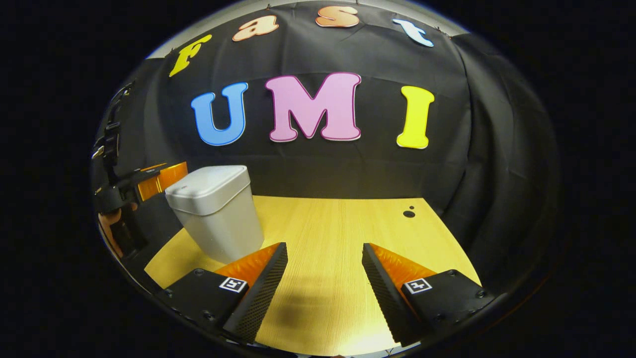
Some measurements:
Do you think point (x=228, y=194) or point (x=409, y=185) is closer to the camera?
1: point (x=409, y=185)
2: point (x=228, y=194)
2
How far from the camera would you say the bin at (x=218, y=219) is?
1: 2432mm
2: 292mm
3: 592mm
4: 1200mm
2
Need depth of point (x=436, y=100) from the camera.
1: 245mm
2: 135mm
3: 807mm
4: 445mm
4
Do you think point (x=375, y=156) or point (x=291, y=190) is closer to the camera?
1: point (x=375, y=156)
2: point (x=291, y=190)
1
